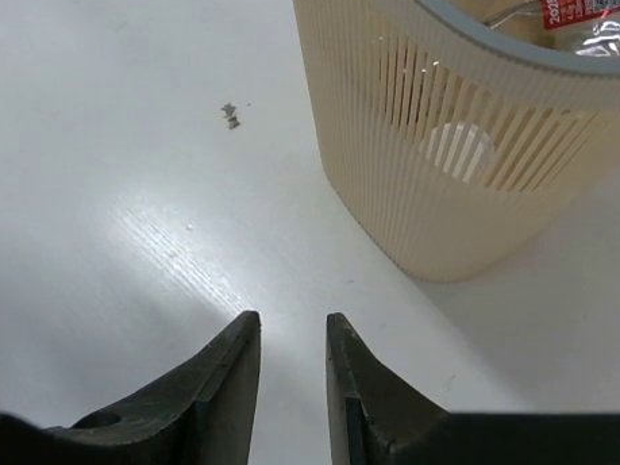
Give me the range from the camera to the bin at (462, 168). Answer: approx. 26.5 cm
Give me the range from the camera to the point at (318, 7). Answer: approx. 27.3 cm
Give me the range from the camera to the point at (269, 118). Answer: approx. 52.8 cm
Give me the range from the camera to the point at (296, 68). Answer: approx. 55.1 cm
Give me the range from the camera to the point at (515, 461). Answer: approx. 3.1 cm
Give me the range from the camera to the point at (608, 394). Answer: approx. 41.7 cm
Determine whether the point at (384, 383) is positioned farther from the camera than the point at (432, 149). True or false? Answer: false
